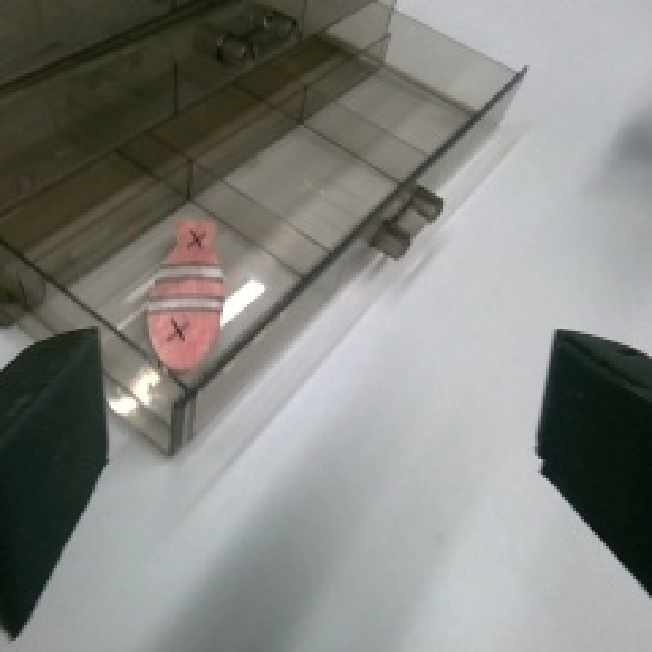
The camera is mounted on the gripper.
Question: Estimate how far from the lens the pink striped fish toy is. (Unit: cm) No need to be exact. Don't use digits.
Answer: Nineteen centimetres

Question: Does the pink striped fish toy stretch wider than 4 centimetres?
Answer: Nope

